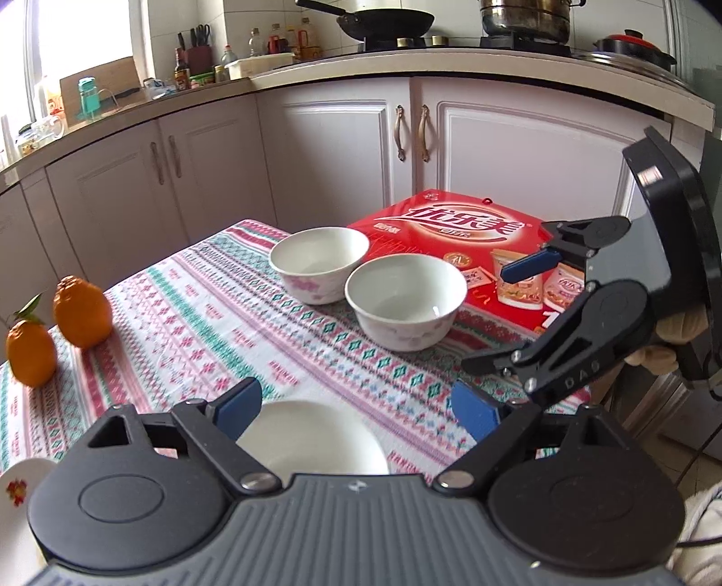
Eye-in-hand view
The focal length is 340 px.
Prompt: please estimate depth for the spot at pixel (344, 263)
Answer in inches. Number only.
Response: 15.8

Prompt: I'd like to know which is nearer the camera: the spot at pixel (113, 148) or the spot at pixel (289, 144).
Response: spot at pixel (113, 148)

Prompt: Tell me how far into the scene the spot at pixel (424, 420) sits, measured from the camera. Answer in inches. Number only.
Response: 9.6

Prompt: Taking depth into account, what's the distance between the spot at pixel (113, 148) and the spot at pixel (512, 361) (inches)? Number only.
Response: 41.9

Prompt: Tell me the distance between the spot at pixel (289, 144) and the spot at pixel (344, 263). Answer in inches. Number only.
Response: 32.4

